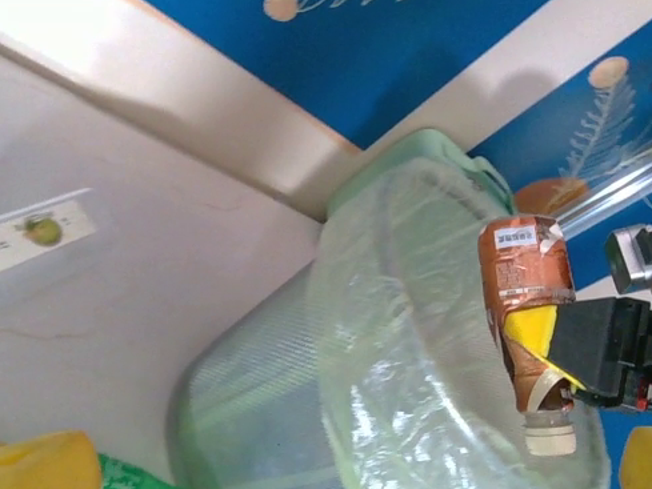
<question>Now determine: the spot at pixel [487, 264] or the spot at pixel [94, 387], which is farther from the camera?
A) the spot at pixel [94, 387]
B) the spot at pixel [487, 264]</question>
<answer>A</answer>
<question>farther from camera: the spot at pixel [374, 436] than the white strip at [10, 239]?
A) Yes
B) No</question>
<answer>B</answer>
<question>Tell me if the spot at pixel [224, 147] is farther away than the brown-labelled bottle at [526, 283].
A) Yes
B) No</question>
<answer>A</answer>
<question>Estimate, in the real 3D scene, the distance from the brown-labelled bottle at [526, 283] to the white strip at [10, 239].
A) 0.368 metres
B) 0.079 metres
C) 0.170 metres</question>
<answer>A</answer>
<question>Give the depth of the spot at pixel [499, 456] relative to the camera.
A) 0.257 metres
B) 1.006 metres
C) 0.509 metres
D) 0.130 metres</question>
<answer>A</answer>
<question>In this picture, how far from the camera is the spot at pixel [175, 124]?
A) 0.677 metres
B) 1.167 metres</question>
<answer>A</answer>
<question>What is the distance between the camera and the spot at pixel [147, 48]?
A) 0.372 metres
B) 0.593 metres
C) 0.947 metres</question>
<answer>B</answer>
